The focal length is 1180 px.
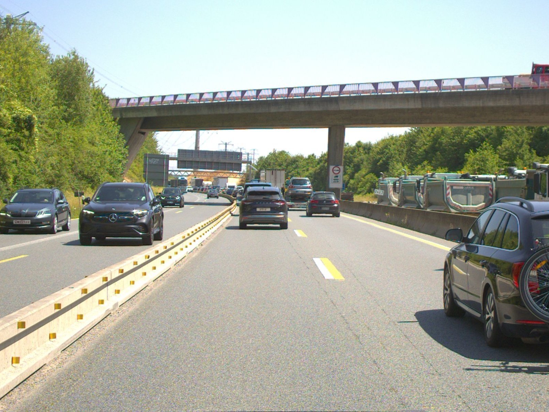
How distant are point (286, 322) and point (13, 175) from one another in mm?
43655

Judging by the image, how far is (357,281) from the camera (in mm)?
19144

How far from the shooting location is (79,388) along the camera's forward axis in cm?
899

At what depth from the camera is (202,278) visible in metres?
19.5

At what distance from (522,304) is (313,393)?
2.45 metres

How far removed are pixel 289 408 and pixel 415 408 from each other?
89 cm

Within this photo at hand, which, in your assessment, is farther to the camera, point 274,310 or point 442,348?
point 274,310

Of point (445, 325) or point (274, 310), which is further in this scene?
point (274, 310)

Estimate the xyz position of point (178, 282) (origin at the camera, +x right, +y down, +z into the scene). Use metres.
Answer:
(-1.51, 1.20, 18.64)

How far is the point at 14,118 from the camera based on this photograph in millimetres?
55193

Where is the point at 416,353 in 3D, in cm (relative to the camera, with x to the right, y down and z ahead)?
(132, 136, 1088)

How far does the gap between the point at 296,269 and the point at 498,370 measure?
40.0 ft

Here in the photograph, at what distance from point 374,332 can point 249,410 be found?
181 inches

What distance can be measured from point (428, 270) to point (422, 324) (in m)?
8.81

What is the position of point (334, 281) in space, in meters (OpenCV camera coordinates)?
(0.97, 1.22, 19.15)

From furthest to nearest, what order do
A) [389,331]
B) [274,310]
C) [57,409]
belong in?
[274,310] > [389,331] > [57,409]

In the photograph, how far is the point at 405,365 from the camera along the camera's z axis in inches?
399

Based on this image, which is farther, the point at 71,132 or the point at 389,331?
the point at 71,132

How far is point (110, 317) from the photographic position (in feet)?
43.1

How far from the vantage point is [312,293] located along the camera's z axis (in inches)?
670

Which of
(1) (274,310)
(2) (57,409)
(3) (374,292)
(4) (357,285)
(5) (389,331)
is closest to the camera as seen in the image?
(2) (57,409)

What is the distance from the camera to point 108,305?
13.1m

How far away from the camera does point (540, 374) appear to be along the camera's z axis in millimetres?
9770
